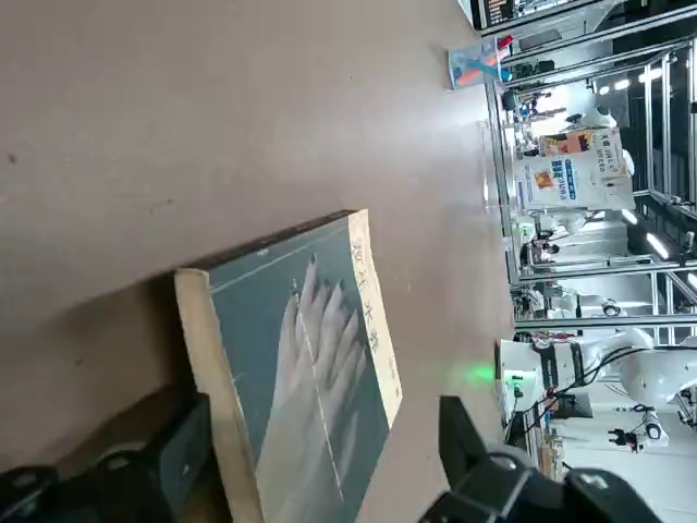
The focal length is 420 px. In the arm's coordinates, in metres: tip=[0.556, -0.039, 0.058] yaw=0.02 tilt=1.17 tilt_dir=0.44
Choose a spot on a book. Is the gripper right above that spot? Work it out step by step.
Book: pixel (284, 320)
Where the gripper would land: (272, 403)
Gap right in the image ≈ 0.011 m
Gap up in the image ≈ 0.034 m
Image right, in the arm's axes = (cos(yaw), sin(yaw)) = (cos(0.02), sin(0.02)) = (1.000, 0.020)
Image up, in the arm's axes = (-sin(yaw), cos(yaw)) = (-0.020, 1.000)
Move = gap right × image right + gap up × image up = 0.011 × (1.000, 0.020) + 0.034 × (-0.020, 1.000) = (0.010, 0.034) m
Target = tip + move = (0.556, -0.039) + (0.010, 0.034) = (0.566, -0.005) m
Length of the move = √(0.010² + 0.034²) = 0.035 m
Lined up (within 0.02 m)? 0.035 ≥ 0.02, so no
